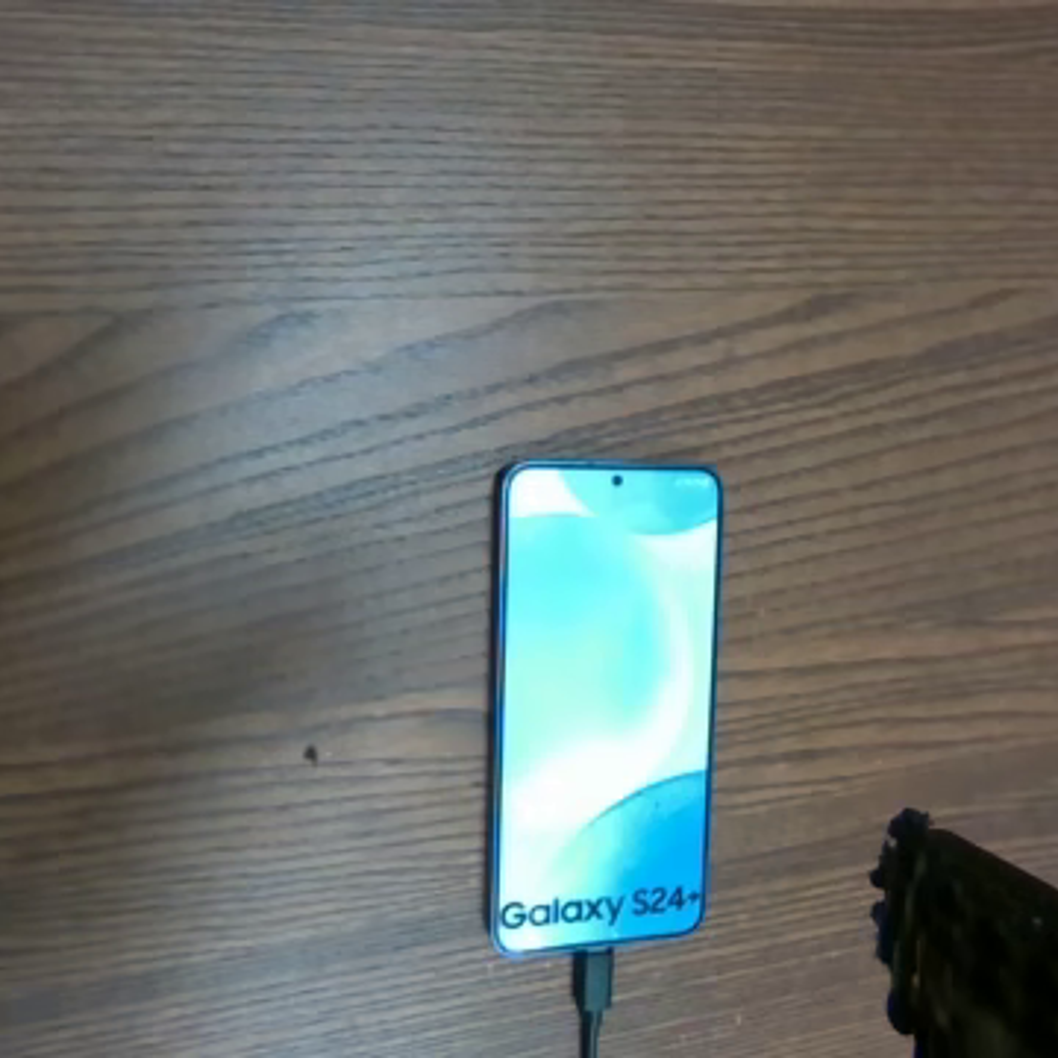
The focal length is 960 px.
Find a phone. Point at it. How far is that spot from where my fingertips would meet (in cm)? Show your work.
Where the fingertips would meet: at (427, 869), depth ≈ 9.5 cm
Phone: at (606, 577), depth ≈ 30.3 cm
Forward = object depth − fingertip depth = 30.3 − 9.5 = 20.8 cm
Right of the fingertips ≈ 5.5 cm
Down from the fingertips ≈ -1.9 cm
Straight-line distance = √(forward² + right² + down²) = √(20.8² + 5.5² + (-1.9)²) = 21.6 cm
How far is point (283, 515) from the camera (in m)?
0.284
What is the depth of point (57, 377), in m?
0.266
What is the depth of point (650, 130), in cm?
30.5
